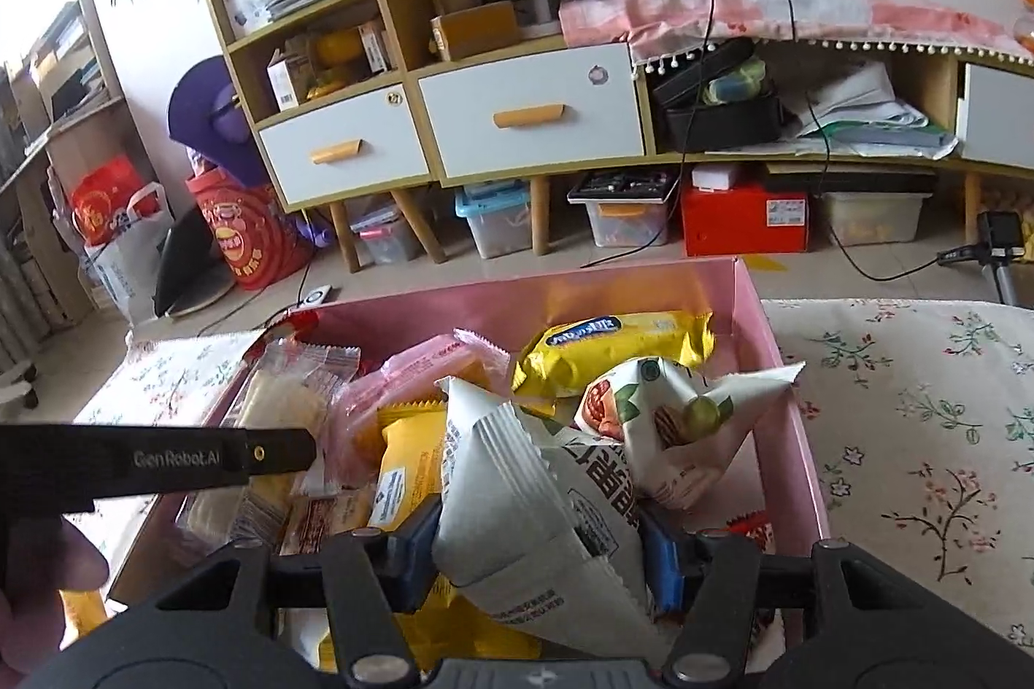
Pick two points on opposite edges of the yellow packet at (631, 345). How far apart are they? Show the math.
Real size ≈ 8.9 cm
Edges: (515, 373), (709, 328)
Size in pixels = √((709 − 515)² + (373 − 328)²) = 199 px
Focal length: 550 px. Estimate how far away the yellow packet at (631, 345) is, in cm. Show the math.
Distance = focal length × real size ÷ size in pixels = 550 × 8.9 ÷ 199 = 24.6 cm
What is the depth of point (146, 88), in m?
1.155
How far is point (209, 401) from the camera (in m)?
0.328
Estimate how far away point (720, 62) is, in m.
0.680
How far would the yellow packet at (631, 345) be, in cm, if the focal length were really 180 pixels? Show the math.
Distance = focal length × real size ÷ size in pixels = 180 × 8.9 ÷ 199 = 8.1 cm
